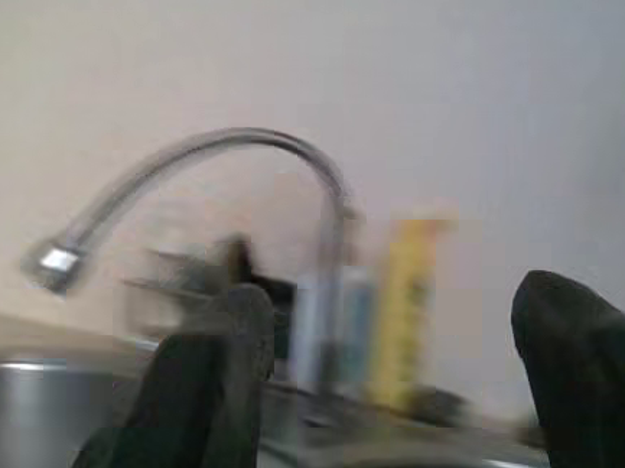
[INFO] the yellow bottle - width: 47 millimetres
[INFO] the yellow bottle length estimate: 183 millimetres
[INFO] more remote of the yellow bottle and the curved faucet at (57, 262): the yellow bottle
